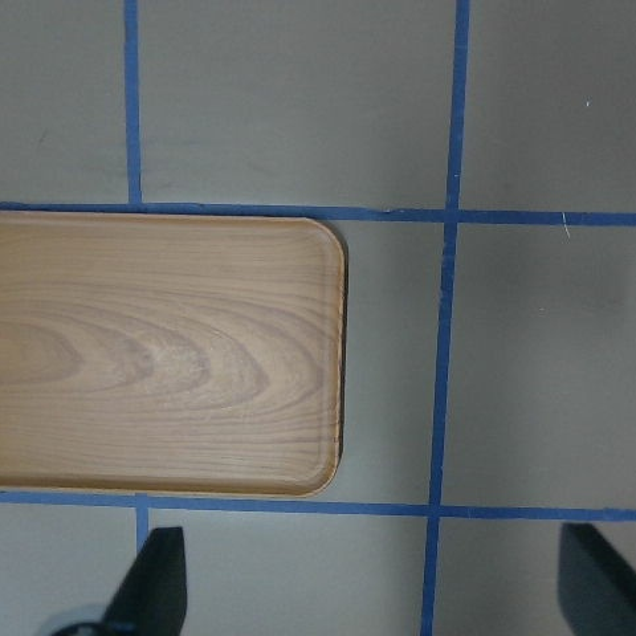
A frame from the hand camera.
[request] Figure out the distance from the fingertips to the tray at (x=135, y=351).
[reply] approximately 14.5 in
